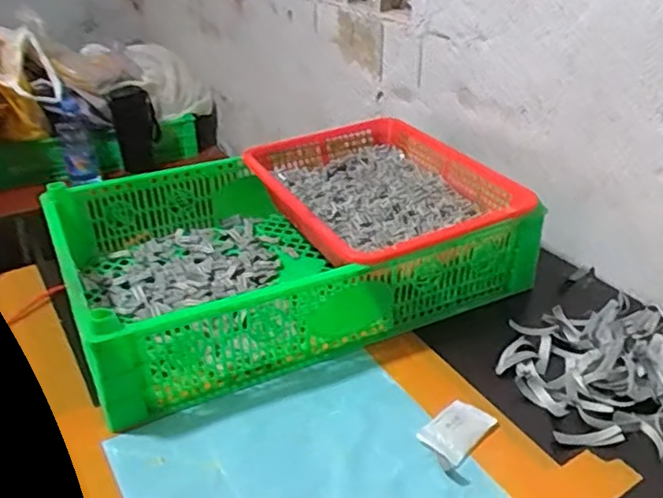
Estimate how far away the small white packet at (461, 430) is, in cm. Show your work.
Edges: (441, 466), (496, 418)
Actual size ≈ 6.0 cm
Size in the image = √((496 − 441)² + (466 − 418)²) = 73 px
Focal length ≈ 630 px
Depth = focal length × actual size / size in the image = 630 × 6.0 / 73 = 51.8 cm
